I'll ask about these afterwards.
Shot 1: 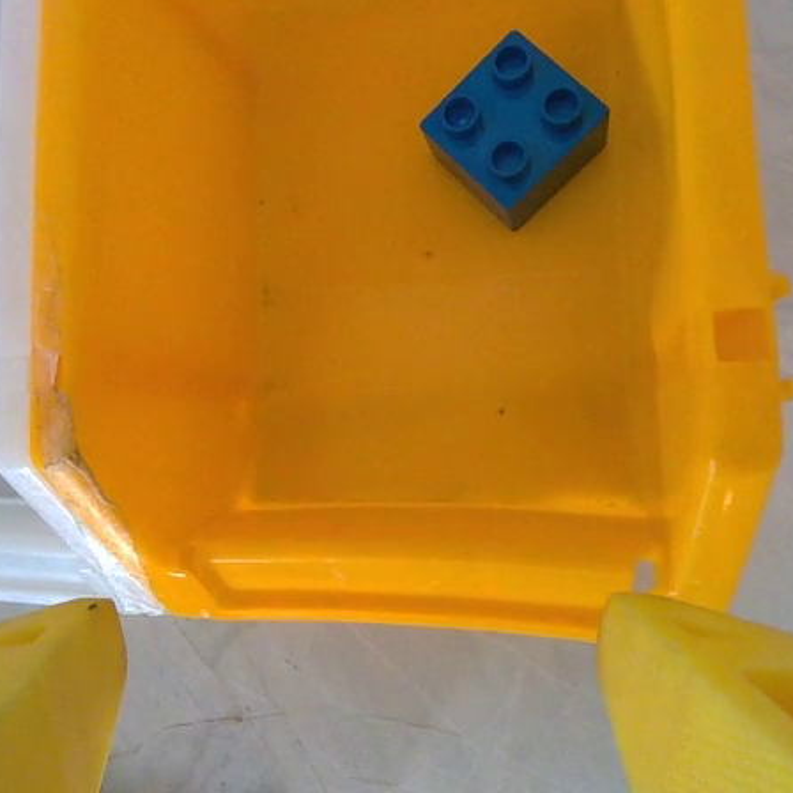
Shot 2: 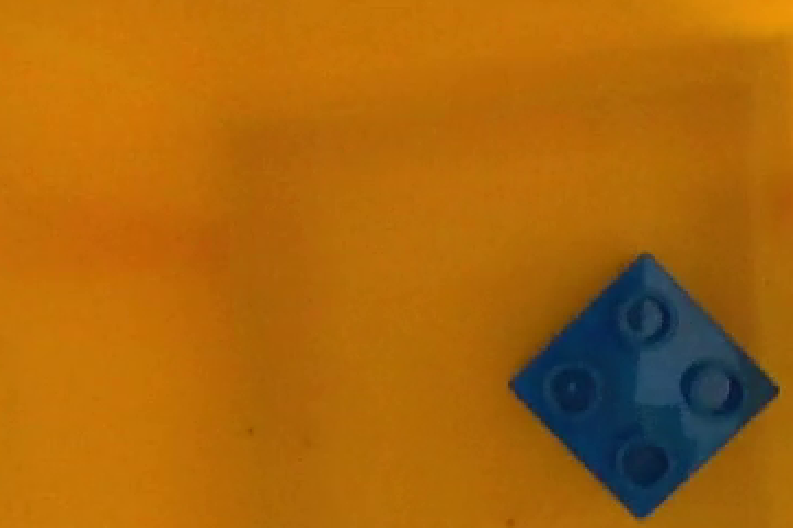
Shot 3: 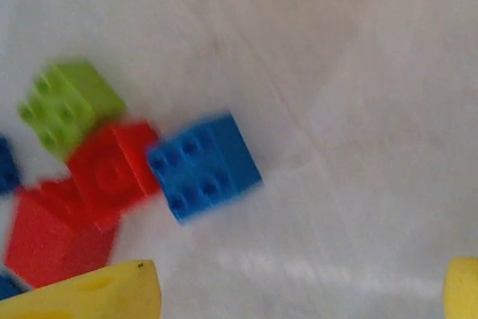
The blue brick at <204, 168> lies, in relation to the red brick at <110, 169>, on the right side of it in the image.
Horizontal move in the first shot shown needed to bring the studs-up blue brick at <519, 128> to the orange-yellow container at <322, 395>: left.
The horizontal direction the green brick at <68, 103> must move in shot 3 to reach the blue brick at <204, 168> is right.
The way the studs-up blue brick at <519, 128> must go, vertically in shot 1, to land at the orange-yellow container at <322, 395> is down.
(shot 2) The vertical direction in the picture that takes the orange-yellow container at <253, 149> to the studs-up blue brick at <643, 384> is down.
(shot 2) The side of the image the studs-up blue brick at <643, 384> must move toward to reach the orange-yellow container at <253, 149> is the left.
